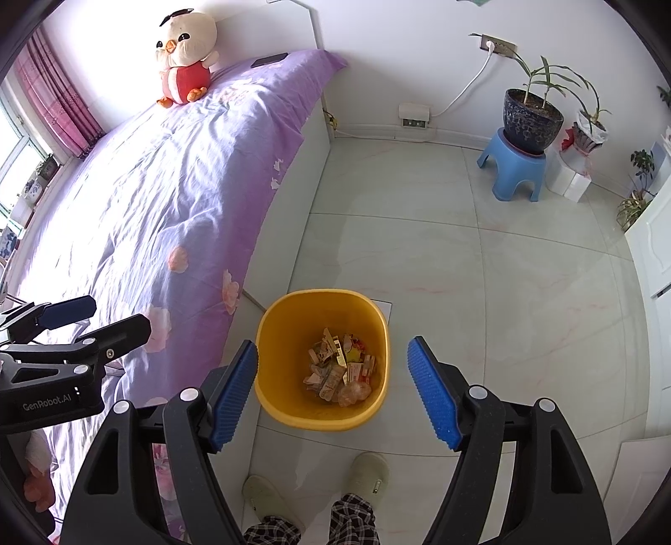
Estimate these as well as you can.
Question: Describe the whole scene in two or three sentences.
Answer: A bedroom is seen from above, with a bed covered in a purple flowered quilt on the left and a plush bird toy sitting at its far end. A yellow bin holding some rubbish stands on the pale tiled floor between two black gripper jaws with blue pads, and a person's feet in light slippers are just below it. Potted plants stand by the far wall, one of them on a small blue stool.

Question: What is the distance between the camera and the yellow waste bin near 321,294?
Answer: 0.430 m.

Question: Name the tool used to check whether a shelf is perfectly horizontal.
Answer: A spirit level

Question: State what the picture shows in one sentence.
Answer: The picture shows a gripper with blue-padded jaws held over a yellow bin on a bedroom floor, beside a bed with a purple quilt.

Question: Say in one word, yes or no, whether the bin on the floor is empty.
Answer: No

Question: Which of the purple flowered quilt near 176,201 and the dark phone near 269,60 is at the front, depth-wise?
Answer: The purple flowered quilt.

